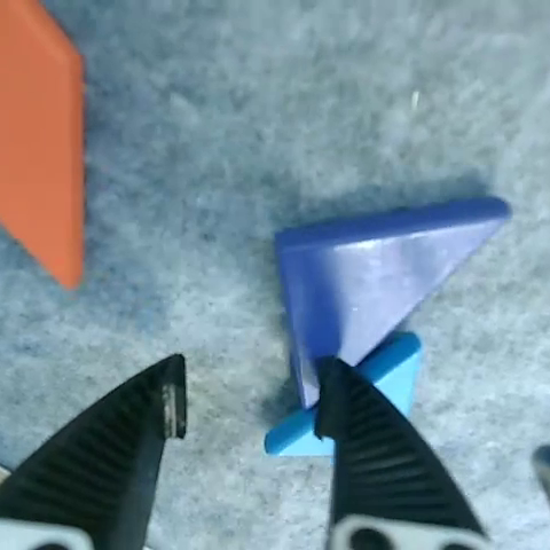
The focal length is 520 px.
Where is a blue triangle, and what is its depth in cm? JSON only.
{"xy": [354, 274], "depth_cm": 11.2}
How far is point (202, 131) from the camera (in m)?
0.107
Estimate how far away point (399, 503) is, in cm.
8.2
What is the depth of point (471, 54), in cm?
9.9
